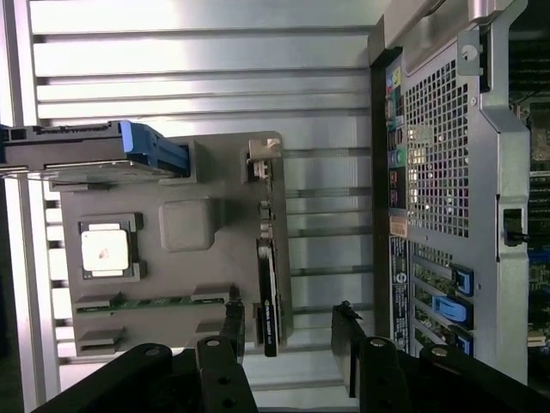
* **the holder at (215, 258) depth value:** 13 inches
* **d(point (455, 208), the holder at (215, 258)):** 8 inches
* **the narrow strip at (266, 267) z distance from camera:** 10 inches
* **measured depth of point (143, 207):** 13 inches
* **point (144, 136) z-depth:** 7 inches
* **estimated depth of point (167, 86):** 13 inches
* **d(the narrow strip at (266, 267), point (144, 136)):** 5 inches
